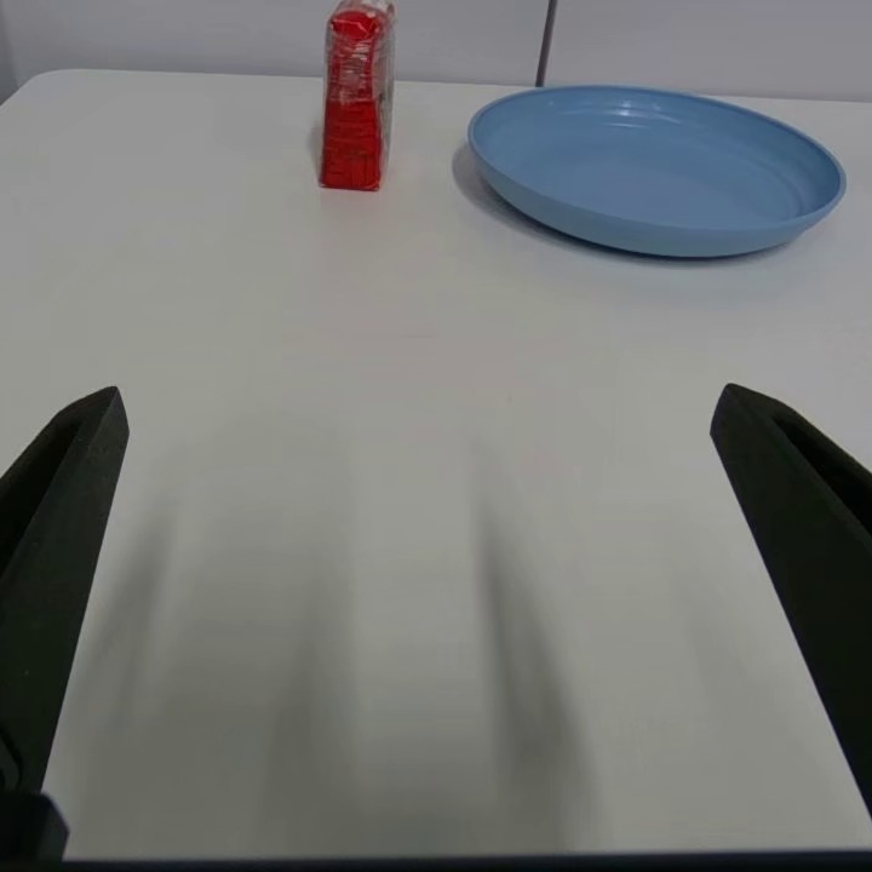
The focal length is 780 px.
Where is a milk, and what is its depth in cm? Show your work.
Location: (356, 95)
Endpoints: (325, 93), (391, 96)
Size in pixels = √((391 - 325)² + (96 - 93)²) = 66 px
Actual size ≈ 3.5 cm
Depth = focal length × actual size / size in pixels = 780 × 3.5 / 66 = 41.4 cm
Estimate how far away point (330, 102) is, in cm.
40.1
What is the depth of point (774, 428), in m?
0.109
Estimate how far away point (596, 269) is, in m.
0.374
